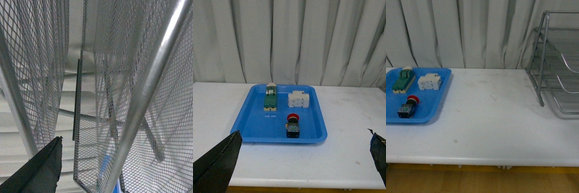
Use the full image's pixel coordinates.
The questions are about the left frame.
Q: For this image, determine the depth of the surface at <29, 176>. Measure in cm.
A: 7.2 cm
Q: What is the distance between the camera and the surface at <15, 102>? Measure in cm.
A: 10.7 cm
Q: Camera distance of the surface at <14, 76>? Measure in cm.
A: 10.1 cm
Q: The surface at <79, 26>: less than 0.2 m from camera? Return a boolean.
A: False
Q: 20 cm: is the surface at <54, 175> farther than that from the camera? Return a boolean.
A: False
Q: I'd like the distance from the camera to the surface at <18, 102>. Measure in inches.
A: 4.3 in
